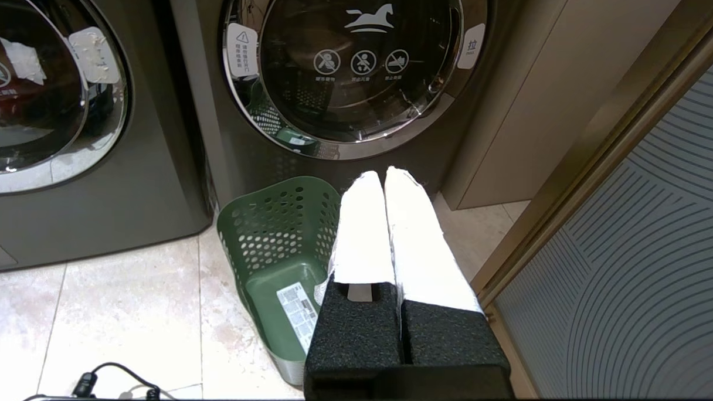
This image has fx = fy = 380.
Query: Is distance camera to the spot at pixel [7, 63] smaller than 0.9 m? (yes/no)
Result: yes
Query: Which is farther away in this picture, the spot at pixel [90, 262] or the spot at pixel [531, 285]?
Result: the spot at pixel [90, 262]
Query: Find the depth of the spot at pixel [553, 34]. Use meters. No need to be exact.
Result: 0.77 m
Query: Which has more distance from the camera: the spot at pixel [204, 188] or the spot at pixel [55, 82]?
Result: the spot at pixel [204, 188]
Query: Quick one: depth of the spot at pixel [82, 202] in meters? No need to be exact.
Result: 0.84 m
